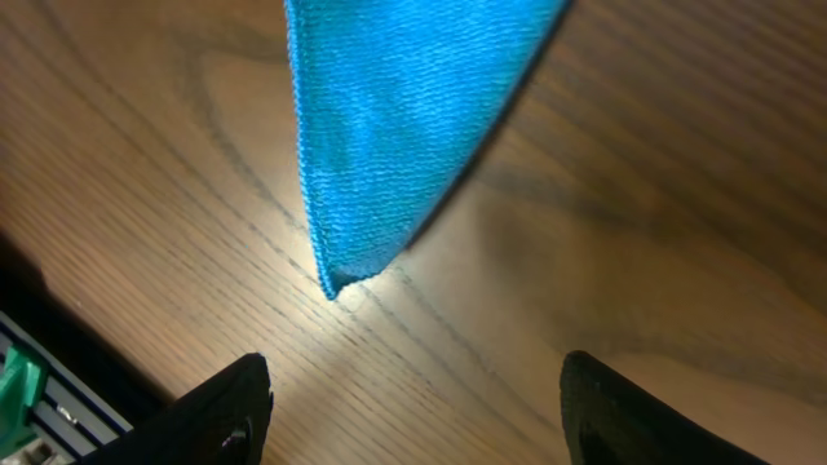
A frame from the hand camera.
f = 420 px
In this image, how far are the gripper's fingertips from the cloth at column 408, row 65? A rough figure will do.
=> The cloth at column 408, row 65 is 4 inches away.
